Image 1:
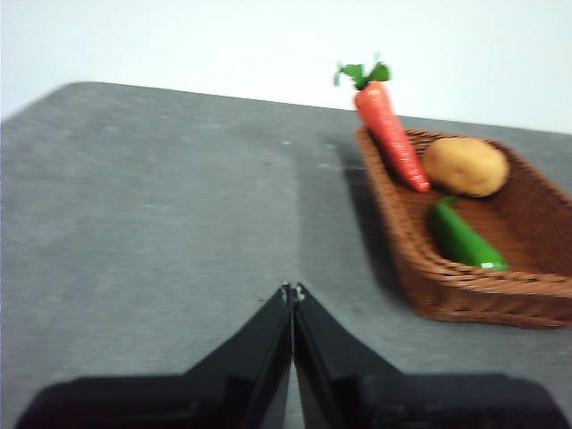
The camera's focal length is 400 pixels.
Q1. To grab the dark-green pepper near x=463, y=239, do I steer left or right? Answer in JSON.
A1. {"answer": "right"}

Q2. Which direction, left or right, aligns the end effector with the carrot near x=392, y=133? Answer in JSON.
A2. {"answer": "right"}

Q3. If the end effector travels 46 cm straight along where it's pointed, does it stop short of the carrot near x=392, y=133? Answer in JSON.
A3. {"answer": false}

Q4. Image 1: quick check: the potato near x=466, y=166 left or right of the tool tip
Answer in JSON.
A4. {"answer": "right"}

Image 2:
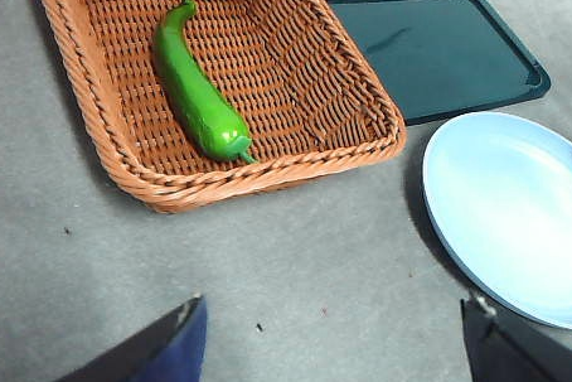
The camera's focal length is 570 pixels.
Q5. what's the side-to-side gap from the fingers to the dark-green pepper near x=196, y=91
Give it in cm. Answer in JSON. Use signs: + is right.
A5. {"right_cm": -9.0}

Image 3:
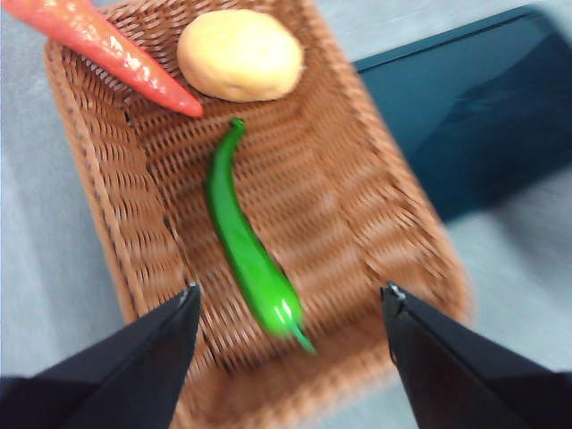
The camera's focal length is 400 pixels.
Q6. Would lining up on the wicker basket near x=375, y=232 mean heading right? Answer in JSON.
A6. {"answer": true}

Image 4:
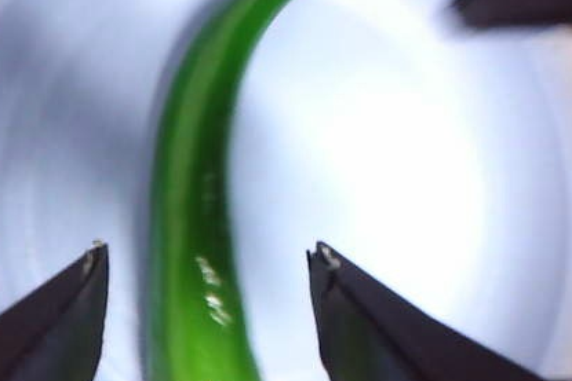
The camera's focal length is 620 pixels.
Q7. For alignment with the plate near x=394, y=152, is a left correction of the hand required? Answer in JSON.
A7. {"answer": false}

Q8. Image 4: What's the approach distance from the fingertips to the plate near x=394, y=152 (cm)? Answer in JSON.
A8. {"answer_cm": 12.9}

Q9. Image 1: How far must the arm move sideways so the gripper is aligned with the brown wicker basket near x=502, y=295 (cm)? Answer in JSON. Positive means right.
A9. {"right_cm": 13.2}

